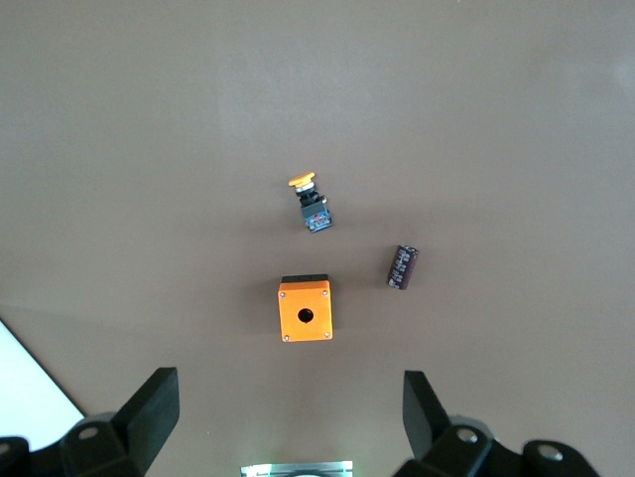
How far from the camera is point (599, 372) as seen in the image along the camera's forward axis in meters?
0.640

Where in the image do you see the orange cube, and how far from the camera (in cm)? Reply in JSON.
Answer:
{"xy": [305, 309], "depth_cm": 55.1}

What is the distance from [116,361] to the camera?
2.030ft

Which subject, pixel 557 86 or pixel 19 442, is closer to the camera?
pixel 19 442

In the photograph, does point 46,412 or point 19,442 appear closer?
point 19,442

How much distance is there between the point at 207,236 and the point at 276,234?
4.01 inches

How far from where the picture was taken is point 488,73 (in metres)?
0.521

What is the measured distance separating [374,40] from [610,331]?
59.0cm

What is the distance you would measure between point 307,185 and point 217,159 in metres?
0.133

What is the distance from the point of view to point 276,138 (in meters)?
0.539

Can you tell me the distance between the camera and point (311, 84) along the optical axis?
0.522 metres

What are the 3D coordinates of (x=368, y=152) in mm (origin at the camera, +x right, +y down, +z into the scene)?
(69, -124, 545)

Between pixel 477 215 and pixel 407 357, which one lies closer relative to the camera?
pixel 477 215

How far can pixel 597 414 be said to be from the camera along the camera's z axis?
2.169ft

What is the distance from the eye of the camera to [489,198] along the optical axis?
56.4 centimetres

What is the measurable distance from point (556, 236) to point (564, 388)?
27.2 cm

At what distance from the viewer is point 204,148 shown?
1.772 ft

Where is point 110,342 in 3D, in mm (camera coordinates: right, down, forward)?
(-336, 164, 611)
